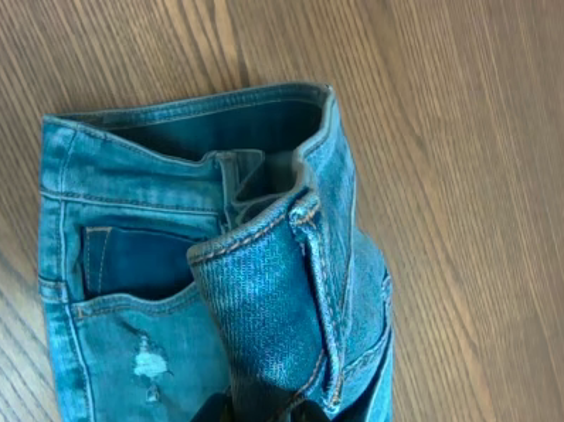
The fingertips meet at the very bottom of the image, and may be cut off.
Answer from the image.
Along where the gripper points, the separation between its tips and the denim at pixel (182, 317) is 5.9 inches.
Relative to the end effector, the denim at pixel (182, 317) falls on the left.
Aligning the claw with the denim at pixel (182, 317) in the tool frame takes 1.9 inches left and 3.0 inches down.
